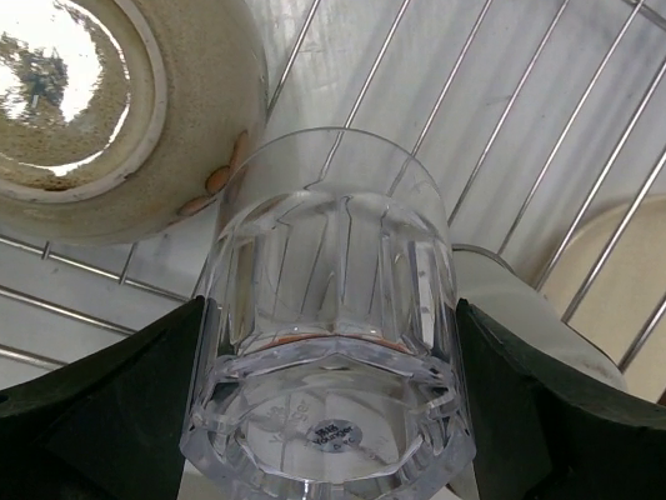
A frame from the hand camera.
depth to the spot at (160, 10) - 12.3 centimetres.
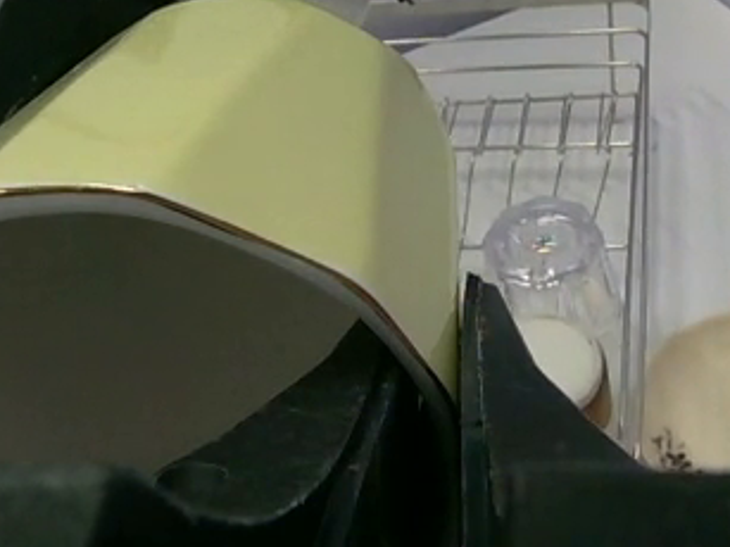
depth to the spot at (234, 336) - 16.8 centimetres.
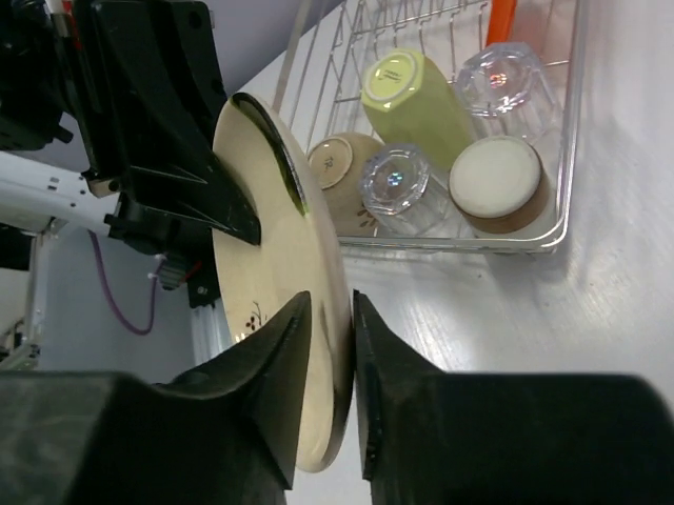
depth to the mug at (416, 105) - 34.1 centimetres.
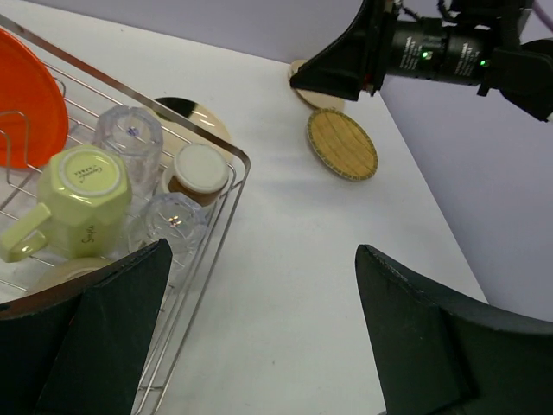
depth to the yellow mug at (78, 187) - 27.8 centimetres.
